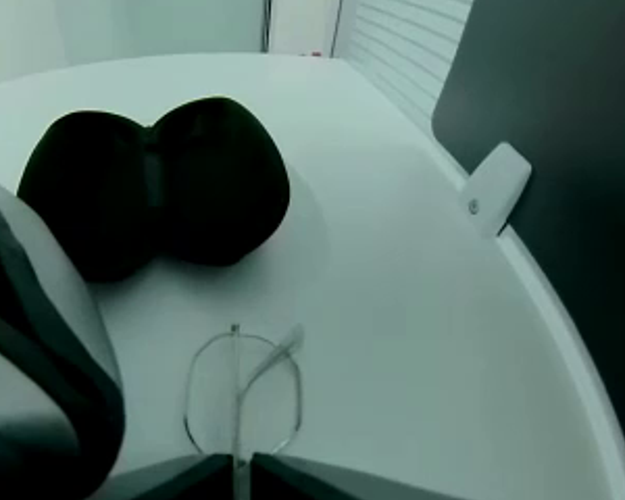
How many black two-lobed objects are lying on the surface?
Just one.
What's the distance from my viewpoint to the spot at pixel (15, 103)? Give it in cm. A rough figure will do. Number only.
27
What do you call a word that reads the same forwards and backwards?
A word that reads the same in both directions is called a palindrome.
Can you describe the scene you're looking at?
I'm looking down at a smooth white surface with a black, two-lobed object resting on it. Near my gripper is a thin, pale wire-like outline with a straight piece across it. A dark panel stands along the right side, held by a white bracket.
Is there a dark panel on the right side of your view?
Yes, there is.
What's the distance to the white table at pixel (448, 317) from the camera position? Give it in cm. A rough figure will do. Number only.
17
